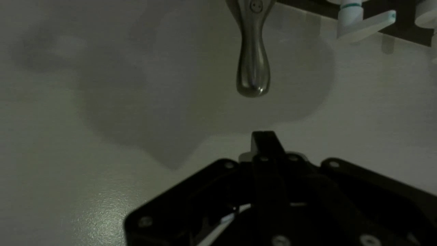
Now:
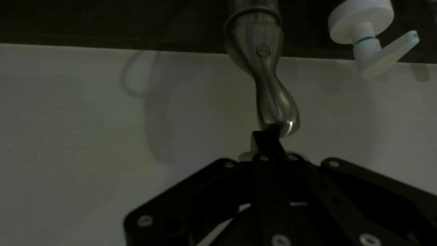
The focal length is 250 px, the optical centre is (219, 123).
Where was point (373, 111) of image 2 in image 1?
[338, 73]
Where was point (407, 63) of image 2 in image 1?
[380, 33]
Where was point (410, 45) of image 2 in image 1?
[387, 24]
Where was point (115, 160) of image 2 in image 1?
[87, 76]
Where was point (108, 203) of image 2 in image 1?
[78, 118]
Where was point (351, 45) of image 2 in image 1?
[338, 7]
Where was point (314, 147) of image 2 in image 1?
[279, 96]
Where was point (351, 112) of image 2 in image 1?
[319, 70]
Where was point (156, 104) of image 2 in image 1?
[135, 25]
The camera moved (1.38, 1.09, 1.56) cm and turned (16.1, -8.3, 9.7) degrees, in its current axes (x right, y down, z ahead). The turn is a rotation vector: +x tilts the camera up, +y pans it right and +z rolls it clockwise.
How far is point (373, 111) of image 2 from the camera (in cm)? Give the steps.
Same point in image 1: (338, 73)
Lens distortion: small
With the camera's turn undone = (338, 73) rotated by (-16.1, 8.3, -9.7) degrees = (377, 119)
Shift in y = 119 - 111 = 8 px, too small to triangulate
Estimated depth ~ 34.7 cm
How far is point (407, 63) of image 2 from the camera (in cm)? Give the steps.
Same point in image 1: (380, 33)
Lens distortion: small
With the camera's turn undone = (380, 33) rotated by (-16.1, 8.3, -9.7) degrees = (408, 72)
Shift in y = 72 - 63 = 9 px, too small to triangulate
Estimated depth ~ 36.0 cm
